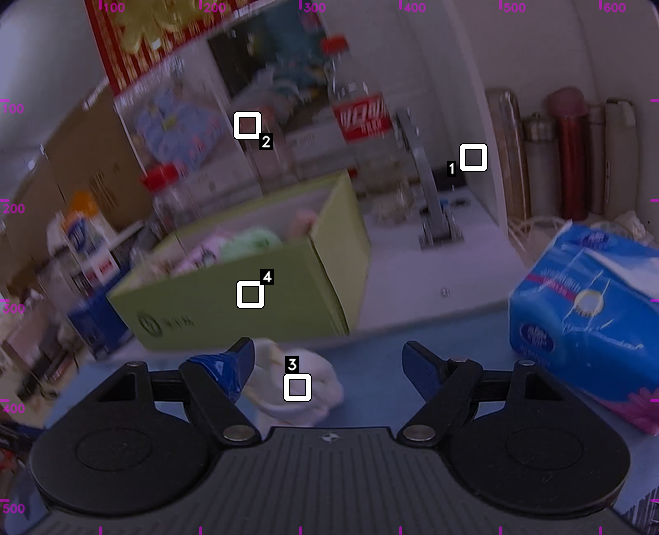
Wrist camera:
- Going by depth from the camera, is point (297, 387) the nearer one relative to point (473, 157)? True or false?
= True
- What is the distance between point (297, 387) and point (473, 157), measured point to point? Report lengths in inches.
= 12.8
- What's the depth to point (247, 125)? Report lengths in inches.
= 13.6
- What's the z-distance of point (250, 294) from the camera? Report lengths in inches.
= 9.2
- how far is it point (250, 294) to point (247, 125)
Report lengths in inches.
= 9.2
